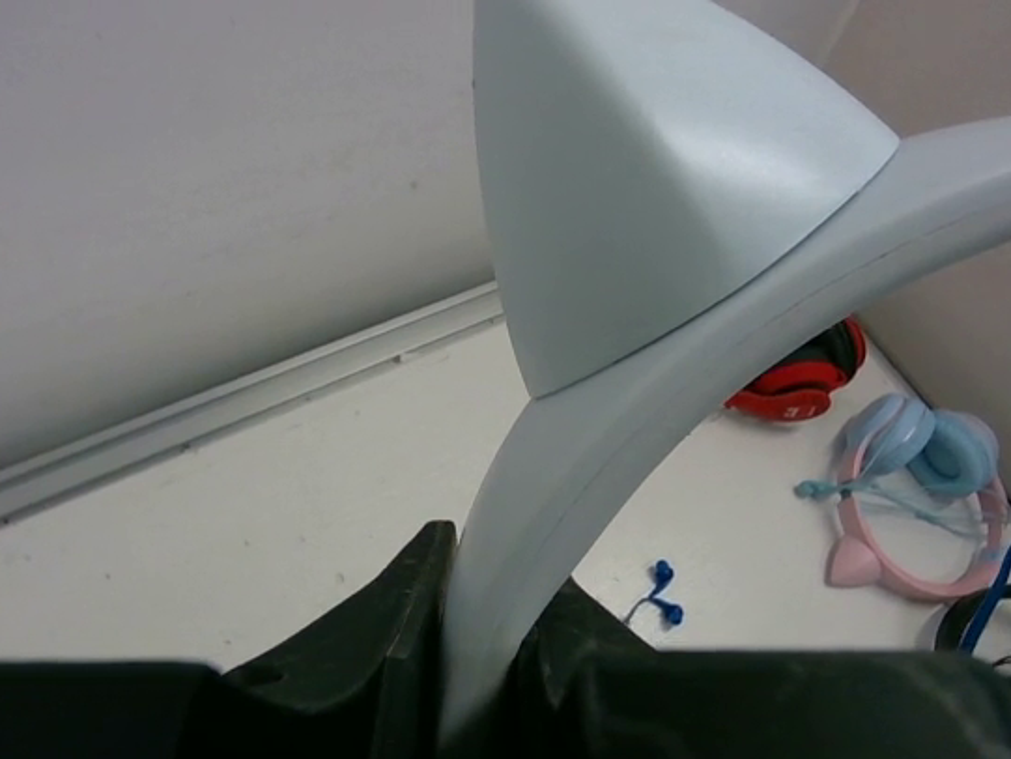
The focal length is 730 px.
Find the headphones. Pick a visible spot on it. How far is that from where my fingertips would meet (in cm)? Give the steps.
Where the fingertips would meet: at (482, 539), depth ≈ 14.9 cm
Headphones: at (795, 387), depth ≈ 69.1 cm
Forward = object depth − fingertip depth = 69.1 − 14.9 = 54.2 cm
Right of the fingertips ≈ 27.5 cm
Down from the fingertips ≈ -8.3 cm
Straight-line distance = √(forward² + right² + down²) = √(54.2² + 27.5² + (-8.3)²) = 61.3 cm
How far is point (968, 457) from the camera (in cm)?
69.1
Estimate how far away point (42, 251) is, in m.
0.480
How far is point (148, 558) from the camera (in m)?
0.581
